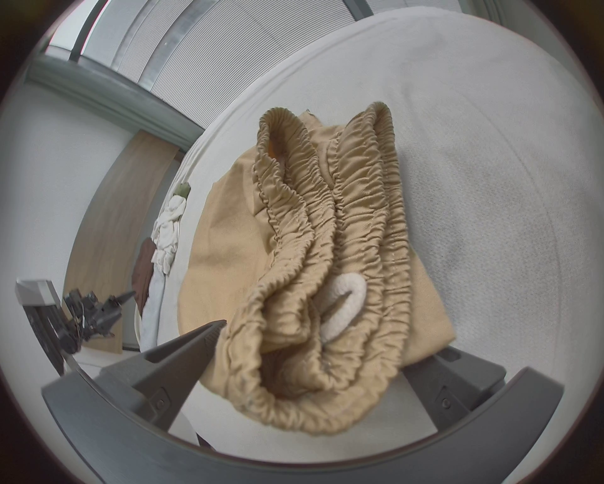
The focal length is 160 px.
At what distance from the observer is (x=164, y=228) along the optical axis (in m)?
0.389

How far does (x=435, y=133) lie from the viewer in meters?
0.079

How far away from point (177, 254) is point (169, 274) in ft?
0.249

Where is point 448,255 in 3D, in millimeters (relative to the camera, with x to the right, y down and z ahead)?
(74, 6, 64)

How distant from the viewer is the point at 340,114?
0.464ft

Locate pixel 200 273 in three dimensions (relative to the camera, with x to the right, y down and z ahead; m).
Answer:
(-0.115, 0.035, 0.166)

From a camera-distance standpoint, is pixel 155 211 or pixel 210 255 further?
pixel 155 211

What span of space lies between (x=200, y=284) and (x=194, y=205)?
11.42 inches

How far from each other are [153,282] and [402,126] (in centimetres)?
65.7

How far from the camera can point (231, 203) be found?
152 mm

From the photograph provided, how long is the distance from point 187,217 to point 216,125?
0.644 m

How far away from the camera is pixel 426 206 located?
0.251 ft

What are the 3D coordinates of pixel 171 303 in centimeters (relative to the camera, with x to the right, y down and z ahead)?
(-29.4, 13.8, 29.5)

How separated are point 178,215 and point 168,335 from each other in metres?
0.329

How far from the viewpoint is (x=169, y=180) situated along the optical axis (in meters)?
1.008

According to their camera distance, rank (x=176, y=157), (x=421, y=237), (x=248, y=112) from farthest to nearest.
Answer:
(x=176, y=157), (x=248, y=112), (x=421, y=237)

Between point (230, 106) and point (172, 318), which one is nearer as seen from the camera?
point (172, 318)

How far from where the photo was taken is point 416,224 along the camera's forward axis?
7.8cm

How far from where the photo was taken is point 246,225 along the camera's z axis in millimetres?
141

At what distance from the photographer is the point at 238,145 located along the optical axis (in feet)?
0.974

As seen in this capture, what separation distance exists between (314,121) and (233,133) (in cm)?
33.4

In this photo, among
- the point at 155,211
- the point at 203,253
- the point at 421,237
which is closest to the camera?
the point at 421,237

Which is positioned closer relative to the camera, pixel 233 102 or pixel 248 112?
pixel 248 112
